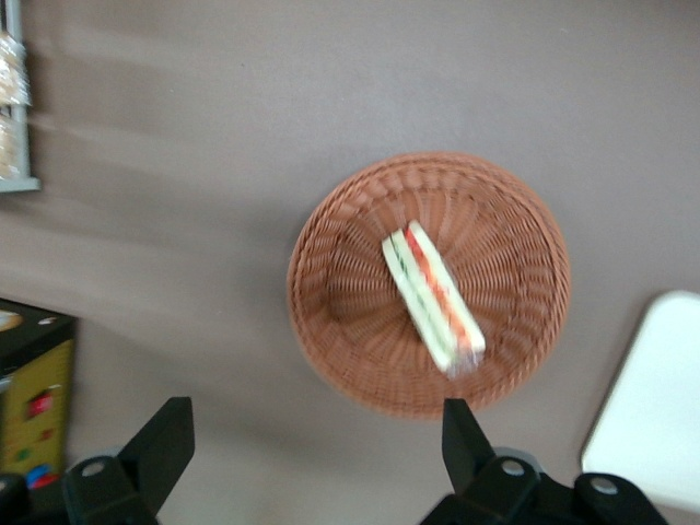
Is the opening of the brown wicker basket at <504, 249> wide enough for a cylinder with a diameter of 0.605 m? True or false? False.
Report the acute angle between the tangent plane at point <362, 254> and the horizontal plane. 4 degrees.
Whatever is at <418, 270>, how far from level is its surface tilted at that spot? 45 degrees.
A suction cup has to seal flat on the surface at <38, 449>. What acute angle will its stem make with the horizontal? 2 degrees.
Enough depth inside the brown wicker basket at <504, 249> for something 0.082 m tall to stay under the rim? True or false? False.
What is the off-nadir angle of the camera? 13 degrees.
